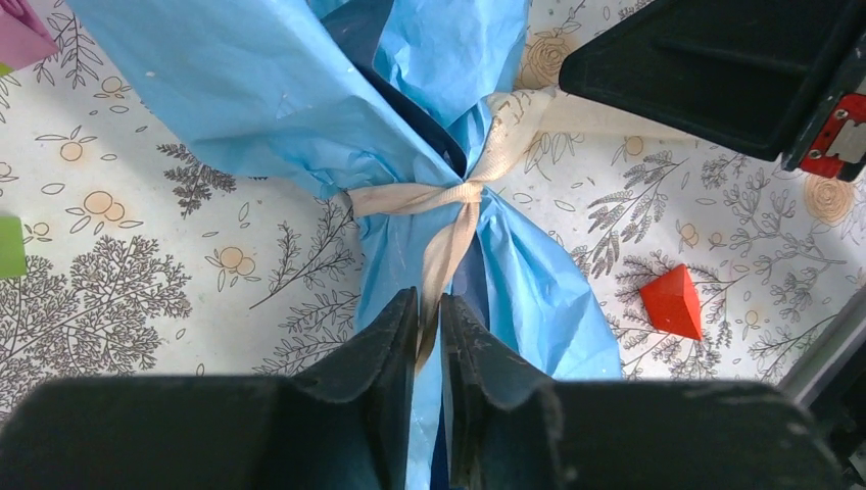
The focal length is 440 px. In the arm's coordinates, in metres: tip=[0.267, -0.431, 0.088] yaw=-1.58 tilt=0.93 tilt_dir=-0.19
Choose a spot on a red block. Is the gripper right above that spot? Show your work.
Red block: pixel (672, 303)
Where the gripper would land: (428, 305)
Gap right in the image ≈ 0.140 m
Gap up in the image ≈ -0.007 m
Image right, in the arm's axes = (cos(yaw), sin(yaw)) = (cos(-1.58), sin(-1.58)) = (-0.009, -1.000)
Image up, in the arm's axes = (-sin(yaw), cos(yaw)) = (1.000, -0.009)
Move = gap right × image right + gap up × image up = 0.140 × (-0.009, -1.000) + (-0.007) × (1.000, -0.009) = (-0.008, -0.140) m
Target = tip + move = (0.267, -0.431) + (-0.008, -0.140) = (0.259, -0.571) m
Length of the move = √((-0.008)² + (-0.140)²) = 0.140 m
Lined up (within 0.02 m)? 0.140 ≥ 0.02, so no
